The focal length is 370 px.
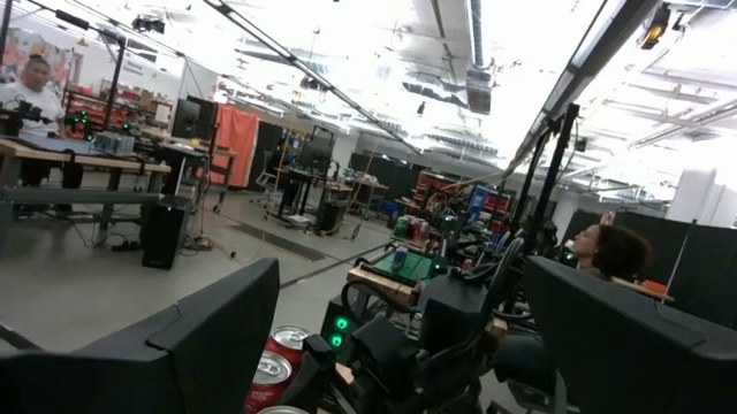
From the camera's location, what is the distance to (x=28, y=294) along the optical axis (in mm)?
2304

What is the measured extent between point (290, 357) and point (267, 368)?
40 mm

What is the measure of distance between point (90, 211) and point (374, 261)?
295.3 cm

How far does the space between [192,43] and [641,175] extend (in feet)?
20.654

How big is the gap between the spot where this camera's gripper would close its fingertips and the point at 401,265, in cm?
194.7

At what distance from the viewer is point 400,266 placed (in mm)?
2026

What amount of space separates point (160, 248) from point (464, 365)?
3440 mm

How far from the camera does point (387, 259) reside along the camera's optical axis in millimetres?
2160

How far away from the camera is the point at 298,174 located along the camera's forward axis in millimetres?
5597

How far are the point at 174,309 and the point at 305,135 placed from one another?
5697 millimetres

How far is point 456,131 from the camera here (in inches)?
209.83

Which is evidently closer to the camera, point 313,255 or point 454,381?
point 454,381

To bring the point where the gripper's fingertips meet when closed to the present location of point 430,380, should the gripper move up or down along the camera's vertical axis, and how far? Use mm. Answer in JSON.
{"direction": "down", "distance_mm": 125}

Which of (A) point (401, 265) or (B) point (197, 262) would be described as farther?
(B) point (197, 262)

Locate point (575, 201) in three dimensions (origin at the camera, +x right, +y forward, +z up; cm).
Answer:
(283.5, 514.5, 11.4)

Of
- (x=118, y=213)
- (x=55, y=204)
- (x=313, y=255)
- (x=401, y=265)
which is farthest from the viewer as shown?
(x=313, y=255)

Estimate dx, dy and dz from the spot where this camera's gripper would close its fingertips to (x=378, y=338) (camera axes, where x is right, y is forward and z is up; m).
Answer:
(-0.004, 0.209, -0.091)

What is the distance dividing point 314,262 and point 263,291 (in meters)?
4.301

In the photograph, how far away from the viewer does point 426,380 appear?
1.019 ft

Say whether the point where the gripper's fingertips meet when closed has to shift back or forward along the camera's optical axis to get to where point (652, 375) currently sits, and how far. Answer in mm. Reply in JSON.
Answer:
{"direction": "back", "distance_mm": 45}

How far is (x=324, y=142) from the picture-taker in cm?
558.4

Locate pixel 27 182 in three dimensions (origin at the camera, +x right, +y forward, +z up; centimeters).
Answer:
(-269.9, 289.7, 21.8)

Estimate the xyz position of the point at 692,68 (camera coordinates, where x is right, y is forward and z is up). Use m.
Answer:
(2.864, 3.285, 1.262)

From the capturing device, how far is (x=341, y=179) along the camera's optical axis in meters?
5.705

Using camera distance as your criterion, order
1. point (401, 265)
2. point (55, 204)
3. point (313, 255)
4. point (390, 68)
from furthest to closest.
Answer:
point (390, 68), point (313, 255), point (55, 204), point (401, 265)

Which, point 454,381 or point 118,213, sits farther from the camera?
point 118,213

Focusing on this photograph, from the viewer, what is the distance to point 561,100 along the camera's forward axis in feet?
9.083
